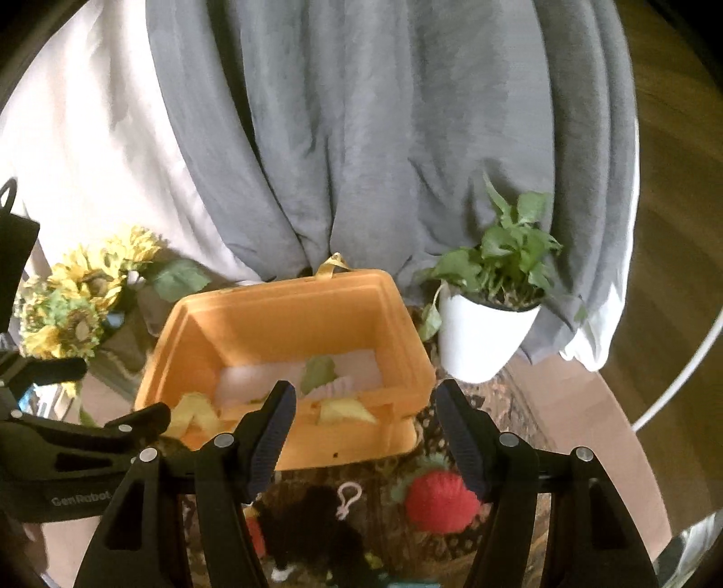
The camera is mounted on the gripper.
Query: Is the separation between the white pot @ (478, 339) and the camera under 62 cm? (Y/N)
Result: Y
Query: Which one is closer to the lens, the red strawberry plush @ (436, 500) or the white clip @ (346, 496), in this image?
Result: the red strawberry plush
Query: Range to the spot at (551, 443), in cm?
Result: 29.9 cm
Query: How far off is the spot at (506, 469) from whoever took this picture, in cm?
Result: 6.1 cm
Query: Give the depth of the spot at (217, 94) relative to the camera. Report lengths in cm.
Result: 21.2 cm
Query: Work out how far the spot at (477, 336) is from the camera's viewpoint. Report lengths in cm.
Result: 32.0 cm
